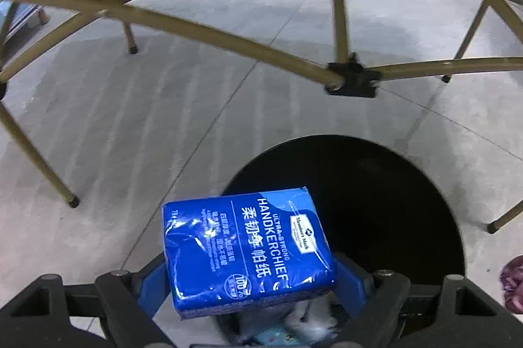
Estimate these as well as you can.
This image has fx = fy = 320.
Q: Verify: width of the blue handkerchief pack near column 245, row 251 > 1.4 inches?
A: Yes.
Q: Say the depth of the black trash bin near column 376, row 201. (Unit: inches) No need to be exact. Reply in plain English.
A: About 13 inches.
